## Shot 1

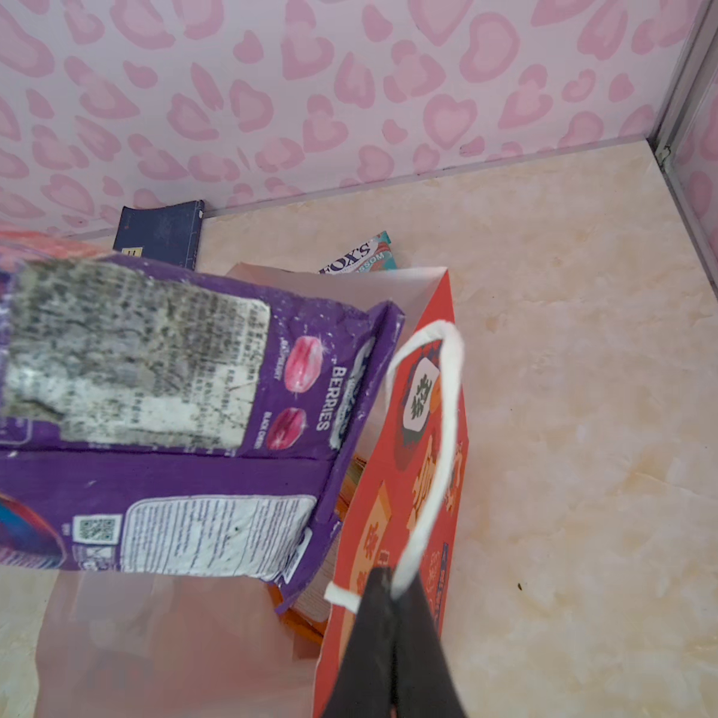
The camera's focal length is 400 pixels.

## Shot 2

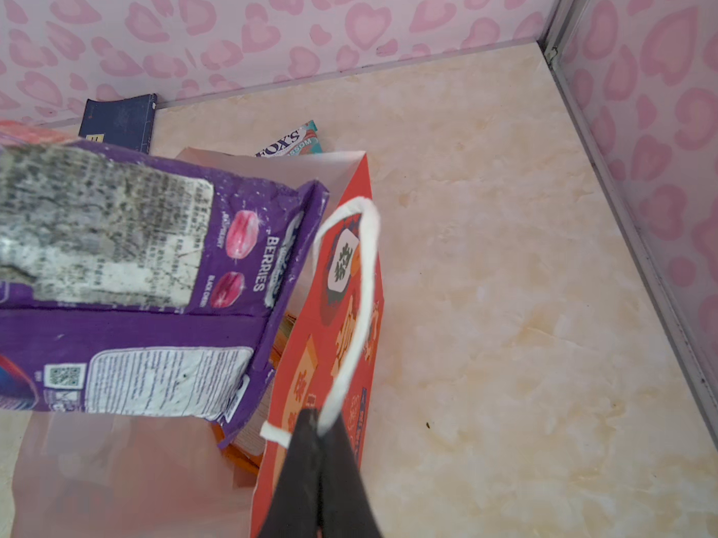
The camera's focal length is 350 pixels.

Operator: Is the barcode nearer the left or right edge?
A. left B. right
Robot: A. left
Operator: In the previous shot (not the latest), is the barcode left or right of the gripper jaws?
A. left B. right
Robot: A. left
